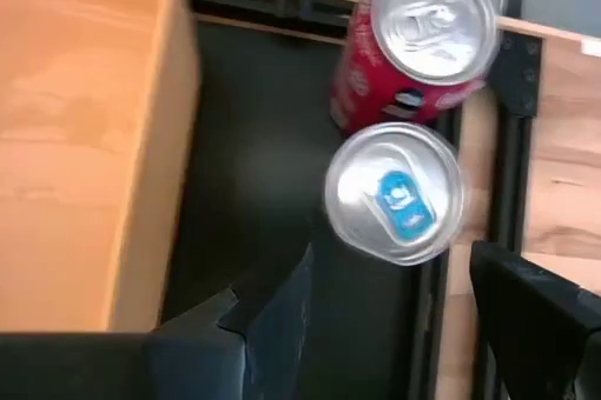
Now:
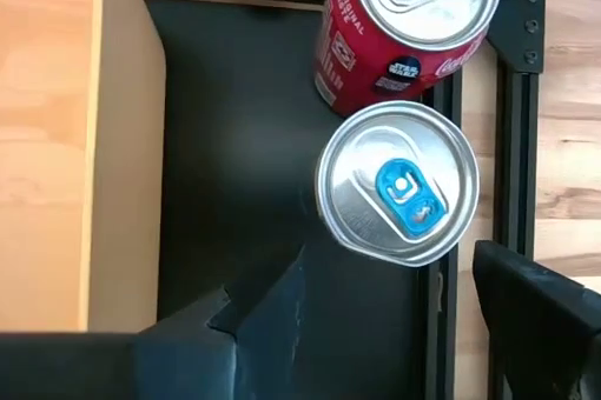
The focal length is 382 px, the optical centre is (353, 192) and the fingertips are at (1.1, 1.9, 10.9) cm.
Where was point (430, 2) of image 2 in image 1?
[436, 45]
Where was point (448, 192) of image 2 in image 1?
[437, 204]
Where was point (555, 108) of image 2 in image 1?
[548, 151]
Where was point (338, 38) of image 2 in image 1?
[354, 68]
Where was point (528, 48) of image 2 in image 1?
[524, 94]
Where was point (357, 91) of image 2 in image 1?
[367, 115]
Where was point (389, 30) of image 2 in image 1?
[398, 64]
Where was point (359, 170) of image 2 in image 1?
[362, 179]
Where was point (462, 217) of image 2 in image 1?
[448, 226]
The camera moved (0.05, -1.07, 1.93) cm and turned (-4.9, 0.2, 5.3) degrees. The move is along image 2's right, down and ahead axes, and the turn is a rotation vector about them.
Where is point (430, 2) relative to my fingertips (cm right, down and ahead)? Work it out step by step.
Match in image 1: (436, 45)
Lens distortion: small
Without the rotation = (436, 45) rotated by (4.9, -0.2, -5.3) degrees = (422, -1)
Shift in x = 422 - 430 = -8 px, too small to triangulate
Estimated depth ≈ 13.1 cm
Right of the camera = (x - centre x) · depth / focal length = (430 - 353) · 13.1 / 382 = 2.6 cm
Down from the camera = (y - centre y) · depth / focal length = (2 - 192) · 13.1 / 382 = -6.5 cm
From the fingertips = (right, down, depth) - fingertips = (2.6, -6.5, 13.1) - (1.1, 1.9, 10.9) = (1.5, -8.4, 2.2) cm
Would closing now pinch that exact spot? no
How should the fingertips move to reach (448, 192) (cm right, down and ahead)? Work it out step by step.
Match in image 1: (437, 204)
Lens distortion: small
Without the rotation = (437, 204) rotated by (4.9, -0.2, -5.3) degrees = (435, 164)
Shift in y = 164 - 192 = -28 px
Pixels from centre = 164 - 192 = -28 px
Depth = (focal length · move down - pixels from centre · move ahead) / shift = (382 · (-1.07) - (-28) · 1.93) / (-28) = (-408.74 - (-54.04)) / (-28) = -354.7 / (-28) = 12.7 cm
Right of the camera = (x - centre x) · depth / focal length = (448 - 353) · 12.7 / 382 = 3.2 cm
Down from the camera = (y - centre y) · depth / focal length = (192 - 192) · 12.7 / 382 = 0.0 cm
From the fingertips = (right, down, depth) - fingertips = (3.2, 0.0, 12.7) - (1.1, 1.9, 10.9) = (2.1, -1.9, 1.8) cm
Would closing now pinch that exact spot? no
